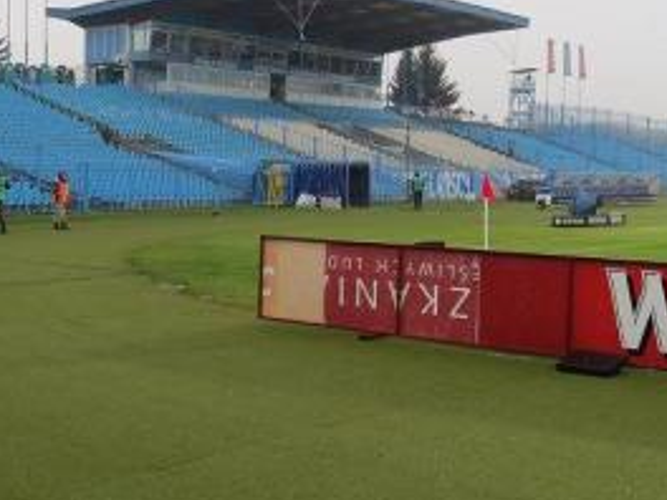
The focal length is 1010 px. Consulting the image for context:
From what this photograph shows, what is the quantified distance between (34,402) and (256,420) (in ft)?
5.99

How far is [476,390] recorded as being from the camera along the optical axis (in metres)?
8.81

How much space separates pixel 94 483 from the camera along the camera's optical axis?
599cm

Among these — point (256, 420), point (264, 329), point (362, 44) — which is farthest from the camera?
point (362, 44)

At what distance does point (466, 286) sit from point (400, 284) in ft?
2.60

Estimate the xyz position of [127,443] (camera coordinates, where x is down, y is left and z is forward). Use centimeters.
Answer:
(129, 138, 687)

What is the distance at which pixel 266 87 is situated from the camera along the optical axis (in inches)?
2383

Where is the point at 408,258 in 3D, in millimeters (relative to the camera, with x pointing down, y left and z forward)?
(89, -813, 11107)

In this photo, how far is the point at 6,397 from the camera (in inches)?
320

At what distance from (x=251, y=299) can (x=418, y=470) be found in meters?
7.87

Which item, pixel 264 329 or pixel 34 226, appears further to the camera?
pixel 34 226

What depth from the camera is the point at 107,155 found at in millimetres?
39894

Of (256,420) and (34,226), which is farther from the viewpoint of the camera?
(34,226)

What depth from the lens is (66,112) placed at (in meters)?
45.7

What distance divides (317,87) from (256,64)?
4.85m

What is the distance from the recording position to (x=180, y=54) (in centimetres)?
5629

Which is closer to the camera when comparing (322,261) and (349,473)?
(349,473)

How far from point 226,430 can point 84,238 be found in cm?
1808

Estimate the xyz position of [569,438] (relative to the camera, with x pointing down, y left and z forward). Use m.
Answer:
(1.32, -1.67, 7.25)

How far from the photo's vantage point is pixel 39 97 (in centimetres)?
4665

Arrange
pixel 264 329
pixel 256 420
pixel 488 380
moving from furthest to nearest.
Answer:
pixel 264 329
pixel 488 380
pixel 256 420

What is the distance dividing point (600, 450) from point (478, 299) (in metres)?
3.82

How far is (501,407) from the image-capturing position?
8138 mm
